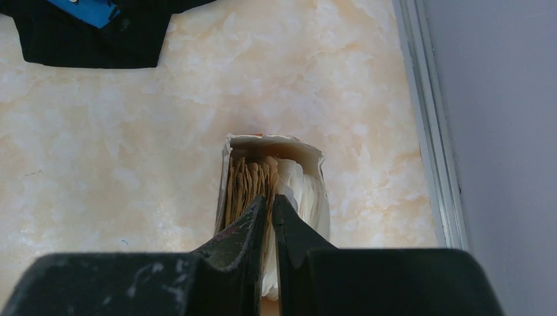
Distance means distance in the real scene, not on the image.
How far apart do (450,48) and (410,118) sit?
0.118 meters

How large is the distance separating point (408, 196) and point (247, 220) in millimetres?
254

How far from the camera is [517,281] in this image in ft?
1.071

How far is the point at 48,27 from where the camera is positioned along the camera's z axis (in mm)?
223

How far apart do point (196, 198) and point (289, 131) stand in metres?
0.109

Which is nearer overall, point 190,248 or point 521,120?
point 190,248

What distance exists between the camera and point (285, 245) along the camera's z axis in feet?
0.273

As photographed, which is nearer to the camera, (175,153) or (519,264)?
(175,153)

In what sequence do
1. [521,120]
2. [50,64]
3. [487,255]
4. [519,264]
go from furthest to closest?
[487,255], [519,264], [521,120], [50,64]

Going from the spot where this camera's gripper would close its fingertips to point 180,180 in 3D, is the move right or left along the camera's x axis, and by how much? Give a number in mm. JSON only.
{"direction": "left", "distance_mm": 87}

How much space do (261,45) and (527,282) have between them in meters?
0.388

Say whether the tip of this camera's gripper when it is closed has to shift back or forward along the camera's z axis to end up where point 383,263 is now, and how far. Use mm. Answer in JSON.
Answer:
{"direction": "back", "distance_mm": 116}

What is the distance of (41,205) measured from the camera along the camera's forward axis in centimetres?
23.9

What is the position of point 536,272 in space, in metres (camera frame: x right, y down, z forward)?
(0.279, 0.121, 0.303)

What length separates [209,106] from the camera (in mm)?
265

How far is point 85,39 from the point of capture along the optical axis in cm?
23.1

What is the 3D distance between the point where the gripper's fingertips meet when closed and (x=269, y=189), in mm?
8

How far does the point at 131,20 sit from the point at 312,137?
0.624 ft

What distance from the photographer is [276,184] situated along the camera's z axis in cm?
15.6

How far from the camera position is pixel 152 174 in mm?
256

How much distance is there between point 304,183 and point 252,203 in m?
0.039

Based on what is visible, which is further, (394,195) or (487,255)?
(487,255)

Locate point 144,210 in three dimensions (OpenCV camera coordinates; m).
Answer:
(-0.121, 0.046, 0.255)

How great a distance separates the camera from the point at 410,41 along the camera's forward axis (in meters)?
0.320

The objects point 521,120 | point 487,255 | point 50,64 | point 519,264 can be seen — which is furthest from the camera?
point 487,255

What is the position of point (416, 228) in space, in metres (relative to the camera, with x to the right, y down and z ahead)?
(0.151, 0.074, 0.310)

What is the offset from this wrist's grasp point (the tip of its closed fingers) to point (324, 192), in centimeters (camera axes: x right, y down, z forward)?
(3.0, -0.2, 1.4)
